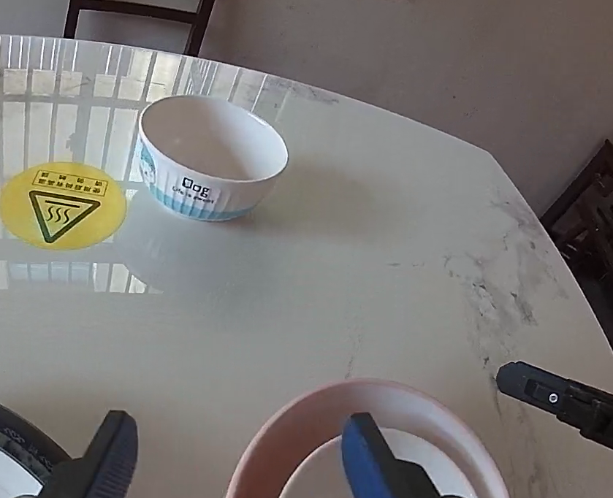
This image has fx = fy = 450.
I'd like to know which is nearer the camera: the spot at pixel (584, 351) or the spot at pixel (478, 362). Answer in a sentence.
I'd say the spot at pixel (478, 362).
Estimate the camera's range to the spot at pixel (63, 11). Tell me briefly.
34.6 inches.
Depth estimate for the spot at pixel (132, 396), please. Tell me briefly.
Estimated at 8.9 inches.
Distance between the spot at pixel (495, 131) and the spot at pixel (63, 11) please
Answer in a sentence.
That's roughly 61.4 inches.
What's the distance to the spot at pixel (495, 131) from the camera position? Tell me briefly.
Maybe 65.8 inches.
